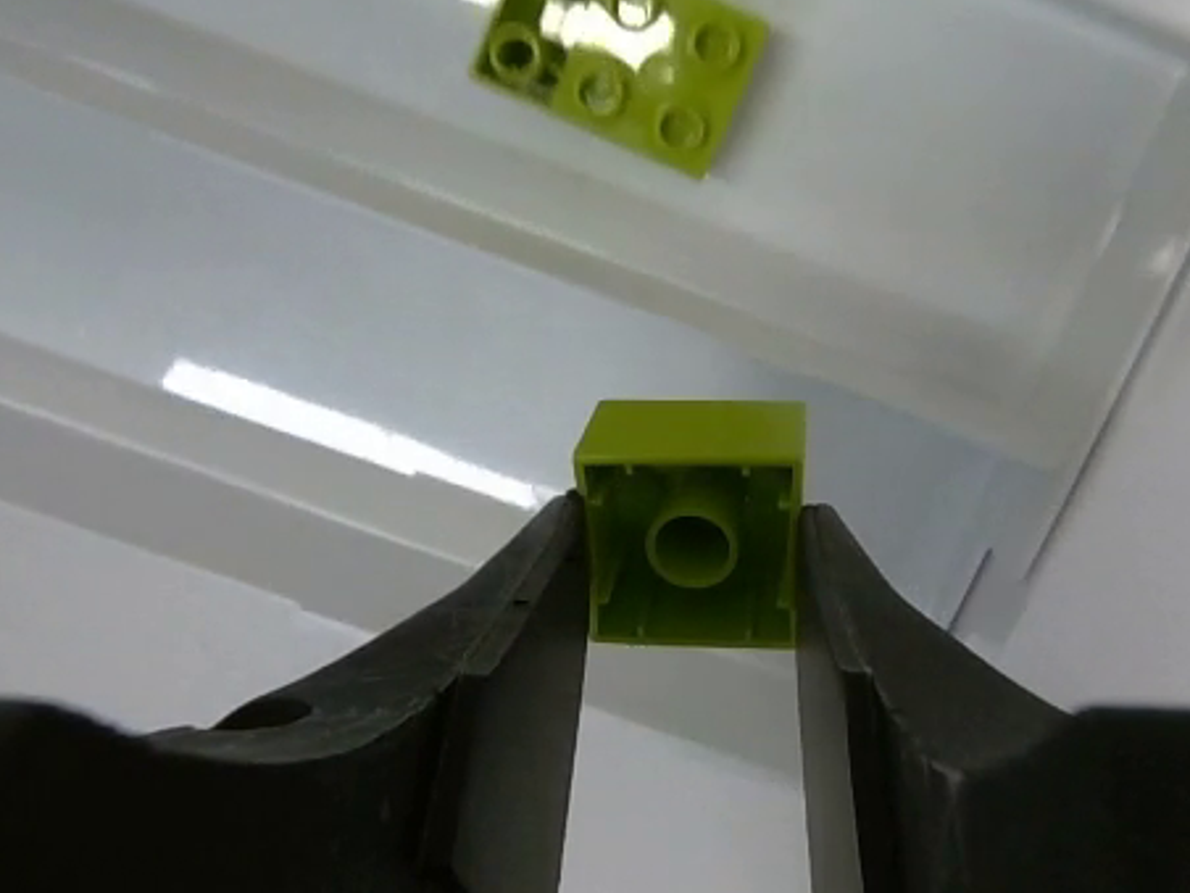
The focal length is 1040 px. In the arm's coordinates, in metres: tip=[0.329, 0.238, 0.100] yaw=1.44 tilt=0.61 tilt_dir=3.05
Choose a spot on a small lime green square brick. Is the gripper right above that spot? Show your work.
Small lime green square brick: at (691, 486)
Going straight down, the gripper lands at: (693, 525)
Error right in the picture ≈ 0.000 m
Error up in the picture ≈ 0.008 m
Picture right, in the arm's axes = (cos(yaw), sin(yaw)) = (cos(1.44), sin(1.44)) = (0.130, 0.991)
Picture up, in the arm's axes = (-sin(yaw), cos(yaw)) = (-0.991, 0.130)
Move = error right × picture right + error up × picture up = 0.000 × (0.130, 0.991) + 0.008 × (-0.991, 0.130) = (-0.008, 0.001) m
New position = tip + move = (0.329, 0.238) + (-0.008, 0.001) = (0.321, 0.239) m
Length of the move = √((-0.008)² + 0.001²) = 0.008 m
Lined up (within 0.02 m)? 0.008 < 0.02, so yes
